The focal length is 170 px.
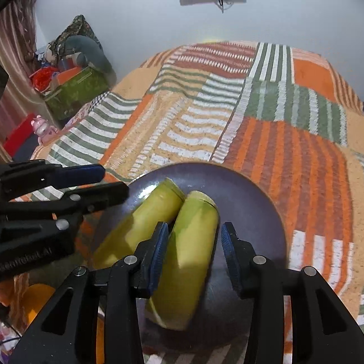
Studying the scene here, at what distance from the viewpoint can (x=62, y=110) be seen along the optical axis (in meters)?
1.124

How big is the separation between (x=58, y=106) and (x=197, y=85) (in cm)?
141.9

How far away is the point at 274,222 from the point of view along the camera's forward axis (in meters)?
0.135

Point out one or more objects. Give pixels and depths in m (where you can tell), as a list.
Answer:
- plate (254,201): 0.154 m
- orange fruit (34,302)
- green box (78,89): 1.057 m

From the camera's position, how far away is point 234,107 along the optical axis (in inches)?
10.62

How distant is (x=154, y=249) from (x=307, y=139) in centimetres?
24.6

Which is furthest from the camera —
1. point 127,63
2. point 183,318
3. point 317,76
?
point 127,63

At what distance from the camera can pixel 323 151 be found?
0.175 m

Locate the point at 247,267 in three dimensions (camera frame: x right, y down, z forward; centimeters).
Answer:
(3.0, 4.0, 6.9)

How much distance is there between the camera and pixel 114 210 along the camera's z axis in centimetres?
18.5

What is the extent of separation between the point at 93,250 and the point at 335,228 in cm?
25.6

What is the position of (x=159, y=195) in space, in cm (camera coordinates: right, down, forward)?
(-2.1, 1.2, 16.1)

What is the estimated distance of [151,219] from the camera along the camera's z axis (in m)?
0.148

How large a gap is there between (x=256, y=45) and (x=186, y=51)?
0.690 ft

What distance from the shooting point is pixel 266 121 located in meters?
0.242

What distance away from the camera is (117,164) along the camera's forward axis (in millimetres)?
235

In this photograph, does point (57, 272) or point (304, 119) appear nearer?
point (57, 272)

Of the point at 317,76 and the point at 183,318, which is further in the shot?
the point at 317,76
